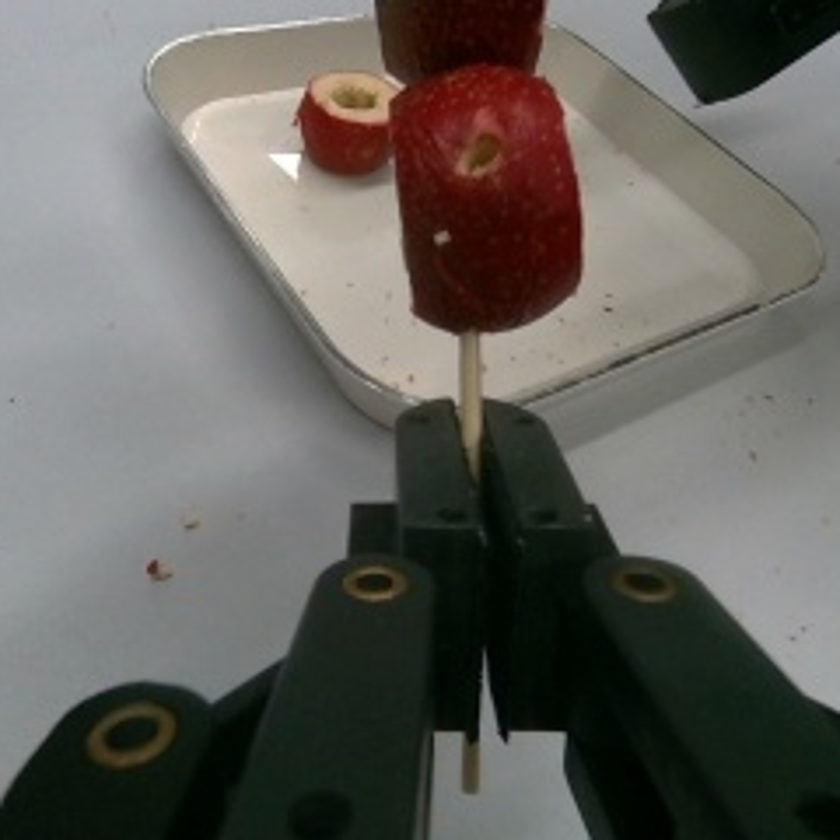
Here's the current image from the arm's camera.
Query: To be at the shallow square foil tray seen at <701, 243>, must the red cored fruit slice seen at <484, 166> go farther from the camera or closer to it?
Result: Farther
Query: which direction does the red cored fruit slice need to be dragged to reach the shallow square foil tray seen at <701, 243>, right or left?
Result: Right
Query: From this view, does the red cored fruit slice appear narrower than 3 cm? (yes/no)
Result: Yes
